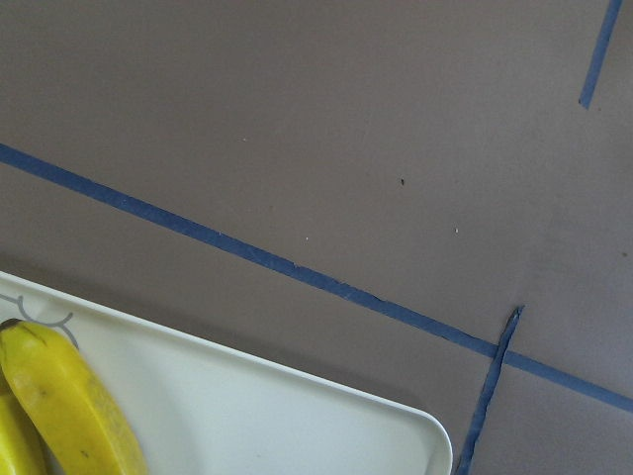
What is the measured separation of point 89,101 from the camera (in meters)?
0.285

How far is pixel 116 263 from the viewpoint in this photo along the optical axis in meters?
0.285

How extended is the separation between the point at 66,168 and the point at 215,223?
0.310 feet

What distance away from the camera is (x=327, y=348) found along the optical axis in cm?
31.1

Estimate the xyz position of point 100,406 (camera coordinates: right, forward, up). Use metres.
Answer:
(-0.120, 0.255, -0.092)

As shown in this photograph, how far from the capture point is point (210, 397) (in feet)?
0.955

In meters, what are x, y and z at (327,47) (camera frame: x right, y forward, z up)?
(0.008, 0.320, 0.134)

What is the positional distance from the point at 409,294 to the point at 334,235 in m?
0.069

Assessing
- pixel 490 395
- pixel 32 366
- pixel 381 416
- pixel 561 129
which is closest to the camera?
pixel 32 366

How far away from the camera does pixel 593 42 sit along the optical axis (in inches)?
14.52

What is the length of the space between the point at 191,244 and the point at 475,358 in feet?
0.709

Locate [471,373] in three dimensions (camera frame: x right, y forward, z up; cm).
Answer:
(11.2, 33.3, -9.7)

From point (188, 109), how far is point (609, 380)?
37.3 centimetres

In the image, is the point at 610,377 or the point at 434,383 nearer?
the point at 434,383

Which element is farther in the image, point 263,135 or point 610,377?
point 610,377

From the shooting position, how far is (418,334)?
0.326 metres

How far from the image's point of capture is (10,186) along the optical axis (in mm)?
273

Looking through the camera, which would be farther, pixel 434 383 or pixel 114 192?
pixel 434 383

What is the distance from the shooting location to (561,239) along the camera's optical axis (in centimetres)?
35.4

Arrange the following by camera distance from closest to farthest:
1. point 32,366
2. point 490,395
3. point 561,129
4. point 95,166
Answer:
point 32,366, point 95,166, point 490,395, point 561,129

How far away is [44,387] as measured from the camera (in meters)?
0.244

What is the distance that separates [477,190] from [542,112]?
8.5 cm

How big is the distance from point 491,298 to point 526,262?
40mm
